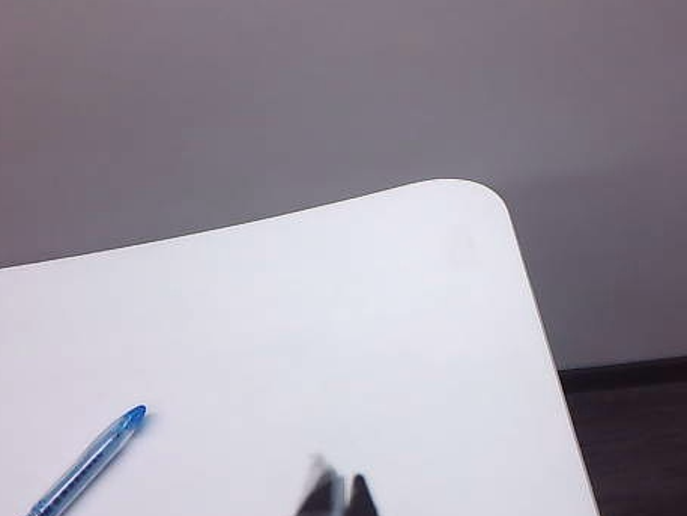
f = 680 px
### How far off is the surface at x=620, y=415 from whoever took this picture? Tell me briefly.
Maybe 43.8 inches.

### Estimate the camera's range to the surface at x=603, y=468. Tell me briefly.
41.5 inches from the camera.

### From the surface at x=212, y=452, how far is the surface at x=528, y=372? Tell me briefly.
It's about 6.4 inches.

### What is the range offset of the surface at x=660, y=51 behind the surface at x=511, y=253? Tell me briefly.
It's 12.2 inches farther away.

